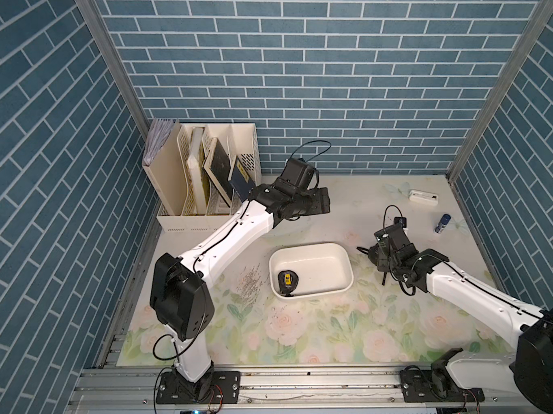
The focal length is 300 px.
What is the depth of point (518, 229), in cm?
90.8
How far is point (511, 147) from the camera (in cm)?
93.0
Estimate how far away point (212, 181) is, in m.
1.019
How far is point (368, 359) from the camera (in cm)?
80.0
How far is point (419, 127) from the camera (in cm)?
109.5
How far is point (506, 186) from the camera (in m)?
0.950
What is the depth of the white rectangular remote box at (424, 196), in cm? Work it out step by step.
Endpoints: (408, 194), (439, 199)
Actual span ≈ 11.8 cm
Span in the image = √((439 - 408)² + (199 - 194)²) = 31 px
Distance from the camera = focal length · actual span / span in the image = 300 · 11.8 / 31 = 114.2 cm
